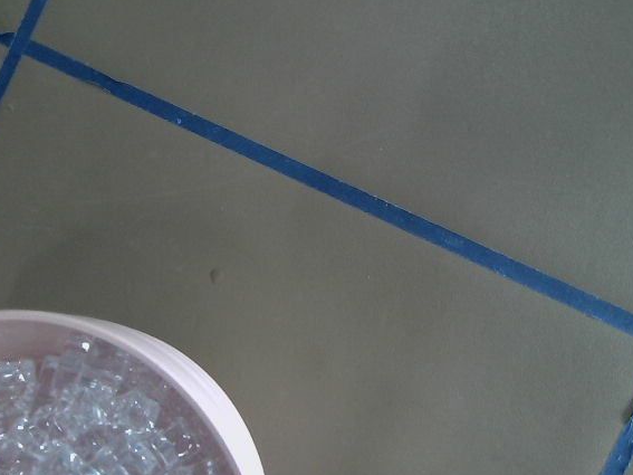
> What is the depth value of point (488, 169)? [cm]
About 27.2 cm.
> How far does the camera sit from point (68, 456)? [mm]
About 252 mm.
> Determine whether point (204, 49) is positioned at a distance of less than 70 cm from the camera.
Yes.
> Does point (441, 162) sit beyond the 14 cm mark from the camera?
Yes.
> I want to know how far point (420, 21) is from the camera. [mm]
About 279 mm.
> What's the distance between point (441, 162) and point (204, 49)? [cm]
About 14.9 cm.
